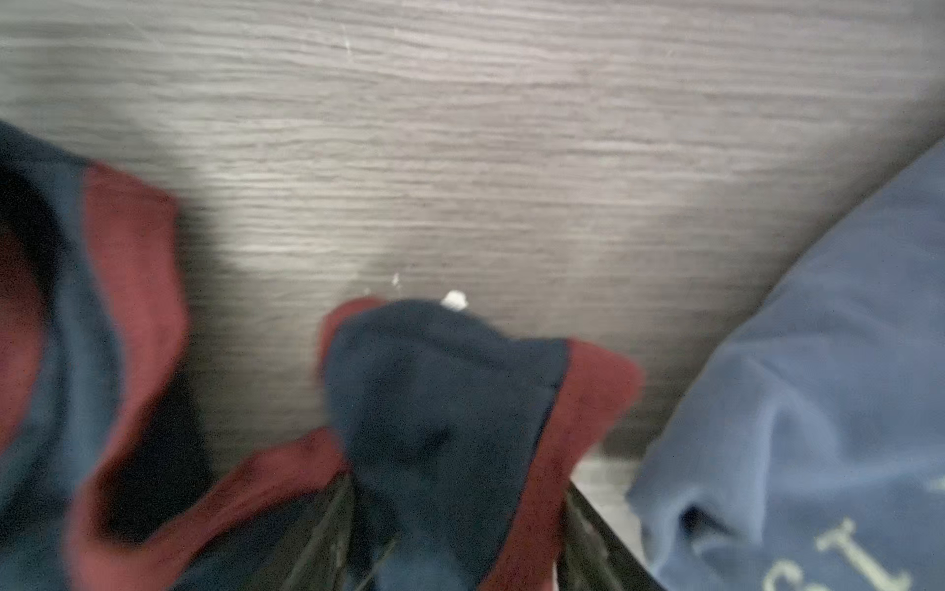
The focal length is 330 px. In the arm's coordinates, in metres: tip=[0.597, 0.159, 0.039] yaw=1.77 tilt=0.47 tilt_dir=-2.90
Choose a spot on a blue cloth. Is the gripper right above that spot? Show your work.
Blue cloth: pixel (789, 489)
Spot straight below the gripper: (455, 463)
Offset right in the picture ≈ 0.078 m
Offset up in the picture ≈ 0.009 m, after correcting for the viewing angle (in raw pixels, the point is below the landing spot)
Picture right, in the arm's axes = (cos(yaw), sin(yaw)) = (cos(1.77), sin(1.77)) = (-0.198, 0.980)
Picture up, in the arm's axes = (-sin(yaw), cos(yaw)) = (-0.980, -0.198)
Move = offset right × picture right + offset up × picture up = 0.078 × (-0.198, 0.980) + 0.009 × (-0.980, -0.198) = (-0.024, 0.075) m
New position = tip + move = (0.597, 0.159) + (-0.024, 0.075) = (0.573, 0.234) m
Length of the move = √((-0.024)² + 0.075²) = 0.079 m
Lined up (within 0.02 m)? 0.079 ≥ 0.02, so no
